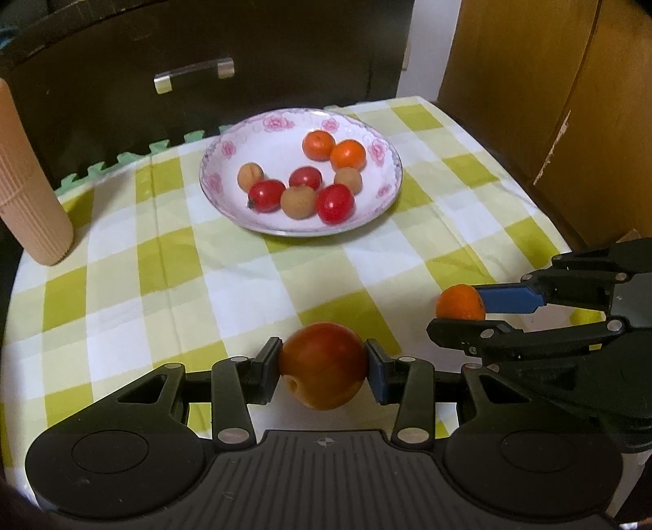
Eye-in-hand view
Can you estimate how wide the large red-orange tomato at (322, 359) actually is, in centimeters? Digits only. 3.9
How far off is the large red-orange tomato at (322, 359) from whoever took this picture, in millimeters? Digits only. 124
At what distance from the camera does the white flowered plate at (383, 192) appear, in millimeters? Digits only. 258
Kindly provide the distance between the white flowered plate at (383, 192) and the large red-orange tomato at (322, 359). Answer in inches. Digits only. 7.1
